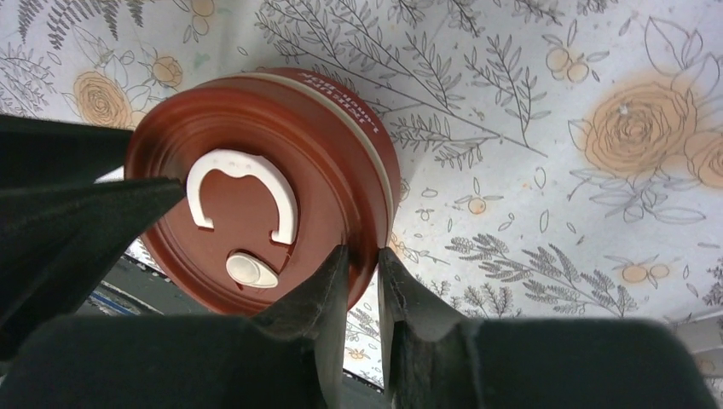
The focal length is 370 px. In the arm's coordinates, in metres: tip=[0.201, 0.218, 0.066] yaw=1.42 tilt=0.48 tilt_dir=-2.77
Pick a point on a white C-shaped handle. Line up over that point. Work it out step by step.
White C-shaped handle: pixel (234, 162)
Going straight down, the gripper lands at: (392, 192)
Error right in the image ≈ -0.047 m
Error up in the image ≈ 0.037 m
Image right, in the arm's axes = (cos(yaw), sin(yaw)) = (cos(1.42), sin(1.42)) = (0.150, 0.989)
Image up, in the arm's axes = (-sin(yaw), cos(yaw)) = (-0.989, 0.150)
Move = error right * image right + error up * image up = -0.047 * (0.150, 0.989) + 0.037 * (-0.989, 0.150) = (-0.044, -0.041) m
New position = tip + move = (0.201, 0.218) + (-0.044, -0.041) = (0.157, 0.177) m
Distance to move = sqrt((-0.044)^2 + (-0.041)^2) = 0.060 m
Lined up already (within 0.02 m)? 0.060 >= 0.02, so no
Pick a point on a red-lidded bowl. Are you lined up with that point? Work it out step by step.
Red-lidded bowl: pixel (280, 115)
Going straight down, the gripper lands at: (392, 192)
Error right in the image ≈ -0.027 m
Error up in the image ≈ 0.054 m
Image right, in the arm's axes = (cos(yaw), sin(yaw)) = (cos(1.42), sin(1.42)) = (0.150, 0.989)
Image up, in the arm's axes = (-sin(yaw), cos(yaw)) = (-0.989, 0.150)
Move = error right * image right + error up * image up = -0.027 * (0.150, 0.989) + 0.054 * (-0.989, 0.150) = (-0.057, -0.019) m
New position = tip + move = (0.201, 0.218) + (-0.057, -0.019) = (0.144, 0.199) m
Distance to move = sqrt((-0.057)^2 + (-0.019)^2) = 0.060 m
Lined up (within 0.02 m)? 0.060 >= 0.02, so no
